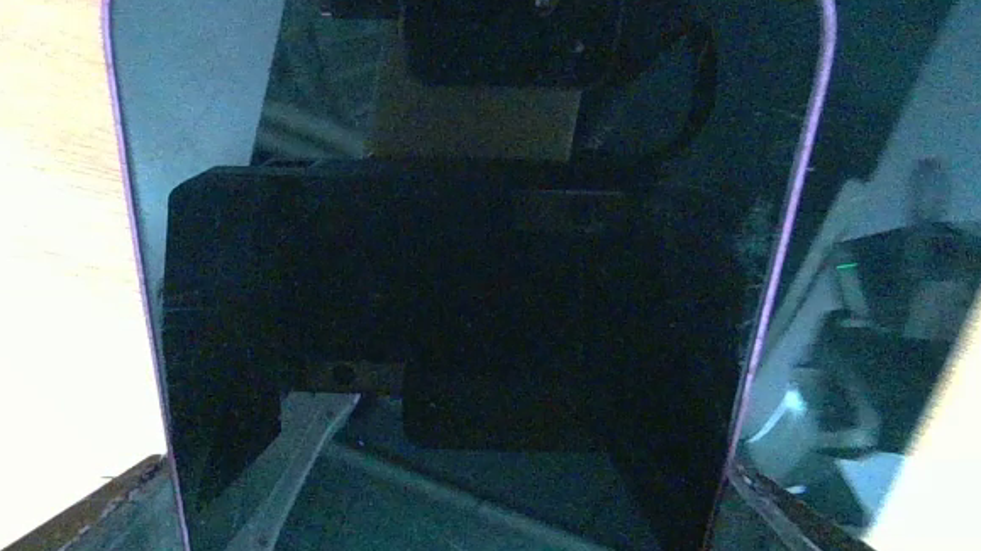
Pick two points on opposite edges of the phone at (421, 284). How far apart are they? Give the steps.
Real span: about 7.2 cm
Edges: (143, 284), (775, 284)
Apparent span = 775 - 143 = 632 px
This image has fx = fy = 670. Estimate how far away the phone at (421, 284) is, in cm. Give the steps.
Depth = focal length * real span / apparent span = 670 * 7.2 / 632 = 7.6 cm
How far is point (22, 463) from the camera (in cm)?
12.5
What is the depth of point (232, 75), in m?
0.069
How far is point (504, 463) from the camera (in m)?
0.080
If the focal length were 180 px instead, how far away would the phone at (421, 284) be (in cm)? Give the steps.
Depth = focal length * real span / apparent span = 180 * 7.2 / 632 = 2.1 cm
